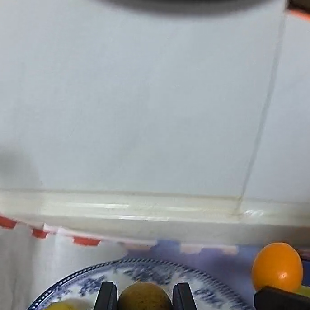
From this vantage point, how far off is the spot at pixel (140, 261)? 24.9 cm
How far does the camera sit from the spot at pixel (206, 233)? 27.0 cm
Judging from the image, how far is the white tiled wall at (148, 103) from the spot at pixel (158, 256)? 14.5 cm
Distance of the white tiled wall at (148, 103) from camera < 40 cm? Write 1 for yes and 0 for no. 1
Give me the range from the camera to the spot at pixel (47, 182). 25.6 cm
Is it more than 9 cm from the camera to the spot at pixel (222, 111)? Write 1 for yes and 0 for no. 1
